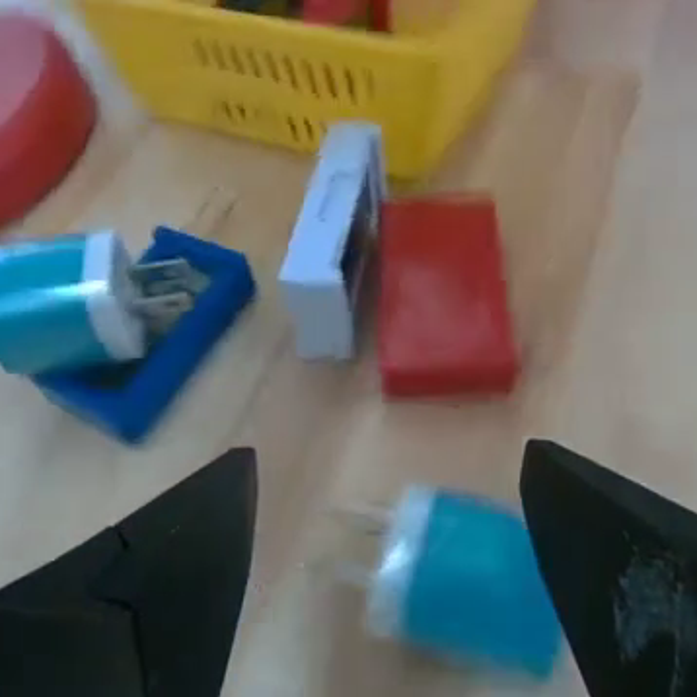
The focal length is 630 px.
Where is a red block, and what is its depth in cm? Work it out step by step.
Pixel: (442, 294)
Edge pixels: (380, 297), (505, 294)
Span in the image = sqrt((505 - 380)^2 + (297 - 294)^2) = 125 px
Physical span ≈ 3.4 cm
Distance from the camera = focal length * physical span / span in the image = 630 * 3.4 / 125 = 17.1 cm
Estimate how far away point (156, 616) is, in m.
0.061
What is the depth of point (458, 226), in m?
0.187
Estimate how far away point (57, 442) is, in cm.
17.9
